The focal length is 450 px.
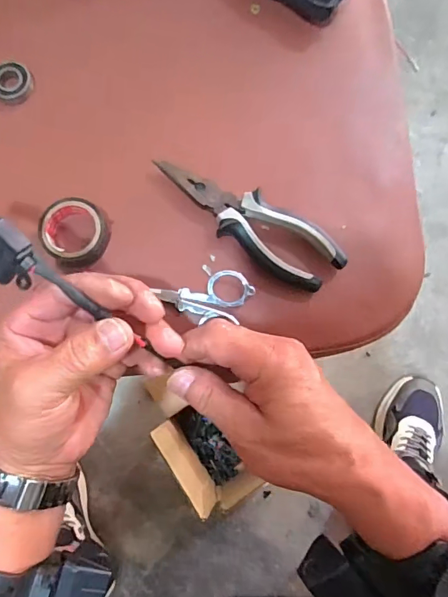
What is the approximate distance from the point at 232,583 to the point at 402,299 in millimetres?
606

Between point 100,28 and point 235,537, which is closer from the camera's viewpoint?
point 100,28

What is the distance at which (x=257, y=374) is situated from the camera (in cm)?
25.0

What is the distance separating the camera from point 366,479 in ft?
0.807

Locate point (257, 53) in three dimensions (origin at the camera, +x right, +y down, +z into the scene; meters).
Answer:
(0.028, -0.212, 0.405)

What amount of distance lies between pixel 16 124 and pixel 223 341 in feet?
0.879

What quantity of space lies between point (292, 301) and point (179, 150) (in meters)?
0.165

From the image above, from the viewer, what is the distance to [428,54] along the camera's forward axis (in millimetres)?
878

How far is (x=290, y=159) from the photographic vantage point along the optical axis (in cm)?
38.6

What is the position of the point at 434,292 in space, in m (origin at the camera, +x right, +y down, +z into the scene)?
(0.362, -0.009, 0.801)

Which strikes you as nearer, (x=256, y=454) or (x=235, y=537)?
(x=256, y=454)

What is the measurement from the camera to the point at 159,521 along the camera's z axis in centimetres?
72.3

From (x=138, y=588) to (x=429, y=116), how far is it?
97.6cm

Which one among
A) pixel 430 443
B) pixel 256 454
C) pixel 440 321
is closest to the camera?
pixel 256 454

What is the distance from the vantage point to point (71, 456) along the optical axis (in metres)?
0.265

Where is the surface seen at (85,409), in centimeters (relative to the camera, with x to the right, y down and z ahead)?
(-8.7, 7.0, 27.2)

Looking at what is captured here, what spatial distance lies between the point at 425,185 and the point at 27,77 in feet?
2.346

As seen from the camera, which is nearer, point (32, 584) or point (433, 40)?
point (32, 584)

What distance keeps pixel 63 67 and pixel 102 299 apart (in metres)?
0.254

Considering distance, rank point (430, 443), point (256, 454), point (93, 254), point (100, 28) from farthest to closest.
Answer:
1. point (430, 443)
2. point (100, 28)
3. point (93, 254)
4. point (256, 454)

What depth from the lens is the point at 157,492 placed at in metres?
0.724

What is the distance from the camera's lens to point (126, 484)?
721 millimetres

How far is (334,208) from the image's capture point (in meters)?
0.367
